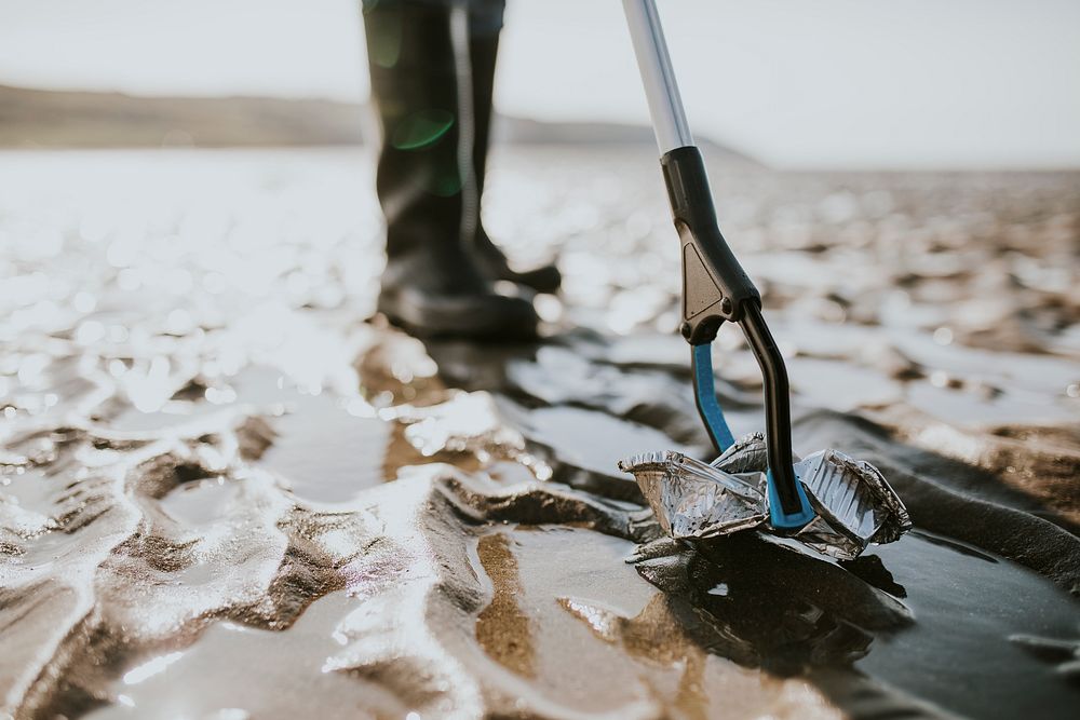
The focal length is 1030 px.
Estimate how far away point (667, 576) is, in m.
0.499
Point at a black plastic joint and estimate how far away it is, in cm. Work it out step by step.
Location: (703, 252)
Edges: (679, 148), (712, 340)
Size in pixels = √((712 - 679)² + (340 - 148)²) = 195 px
Physical size ≈ 10.0 cm
Distance = focal length · physical size / size in pixels = 1030 · 10.0 / 195 = 52.8 cm
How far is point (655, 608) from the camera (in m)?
0.475
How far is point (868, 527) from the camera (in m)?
0.486
